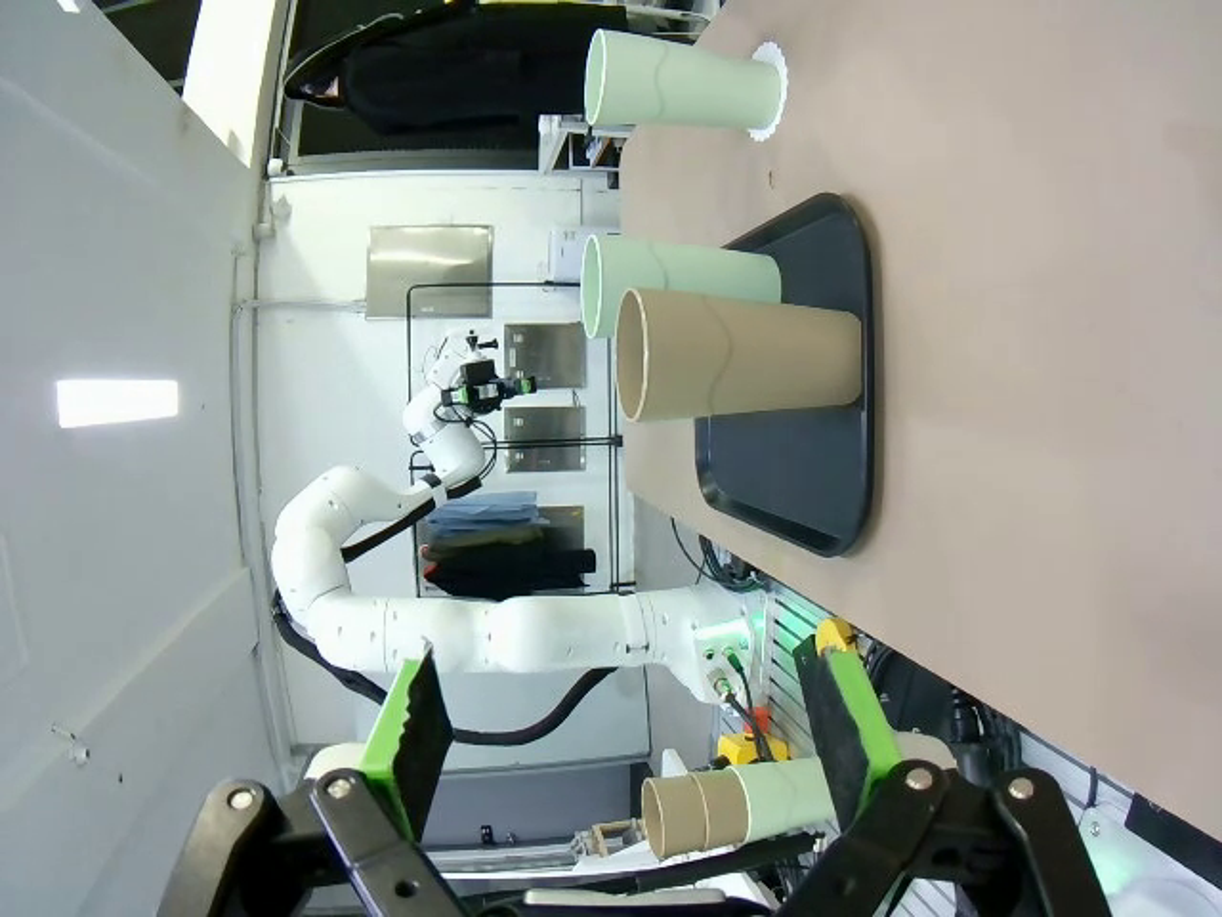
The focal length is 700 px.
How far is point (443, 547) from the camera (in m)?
4.338
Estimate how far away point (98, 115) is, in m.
1.860
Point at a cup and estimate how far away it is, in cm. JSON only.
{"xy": [697, 354], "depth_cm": 40.2}
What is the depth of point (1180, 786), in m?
0.197
